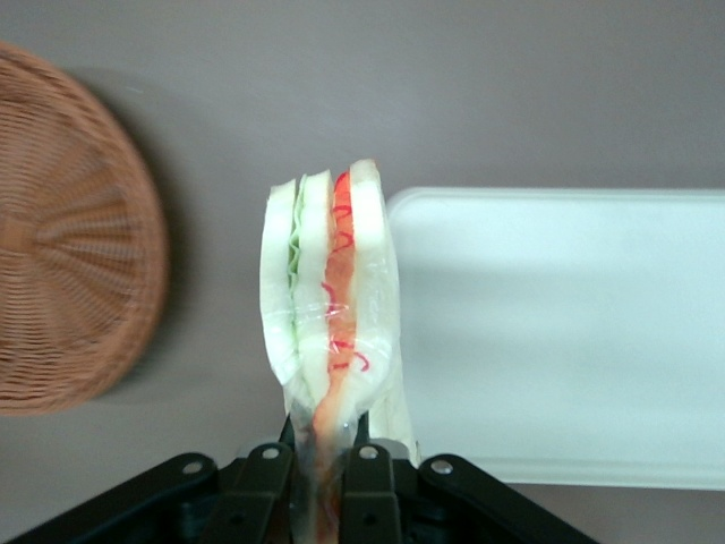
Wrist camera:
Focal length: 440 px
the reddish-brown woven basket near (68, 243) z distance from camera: 371 mm
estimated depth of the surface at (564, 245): 365 mm
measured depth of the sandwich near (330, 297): 154 mm
